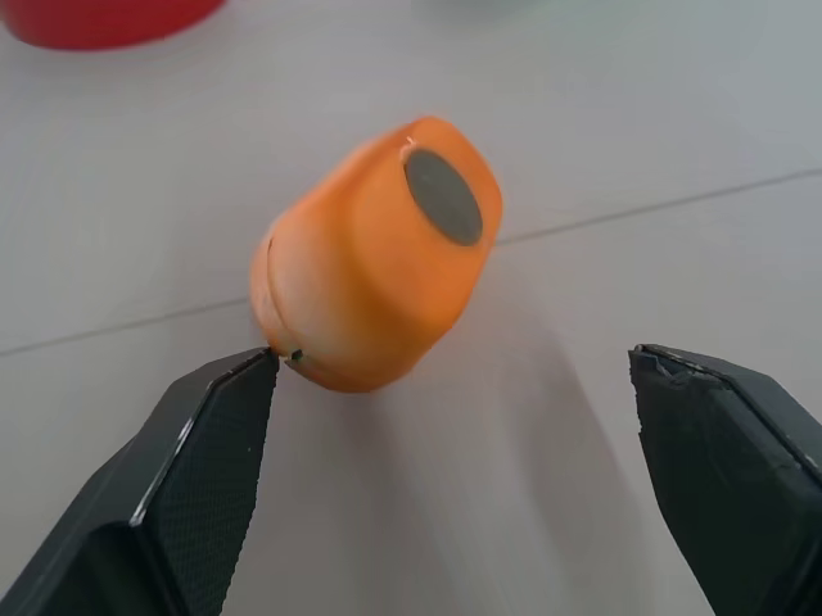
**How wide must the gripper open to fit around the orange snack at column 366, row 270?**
0.038 m, roughly.

